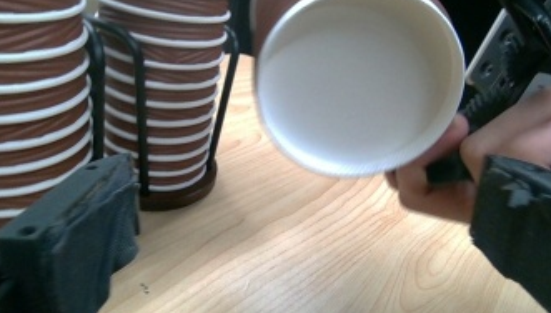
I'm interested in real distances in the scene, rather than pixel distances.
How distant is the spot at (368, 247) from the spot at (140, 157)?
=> 18.7 centimeters
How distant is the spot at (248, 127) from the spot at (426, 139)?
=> 31.2 centimeters
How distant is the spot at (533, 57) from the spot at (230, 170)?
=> 24.7 centimeters
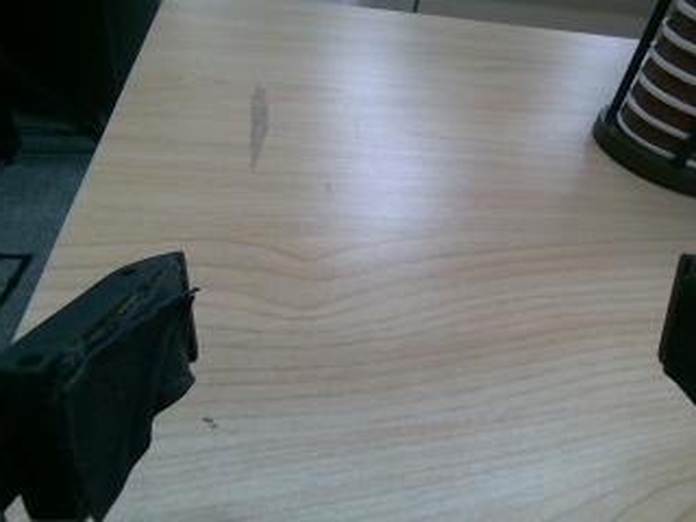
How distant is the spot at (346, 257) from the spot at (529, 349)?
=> 7.8 centimeters
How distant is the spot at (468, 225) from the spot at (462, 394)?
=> 9.2 centimeters
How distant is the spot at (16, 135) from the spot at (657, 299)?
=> 156.5 centimeters
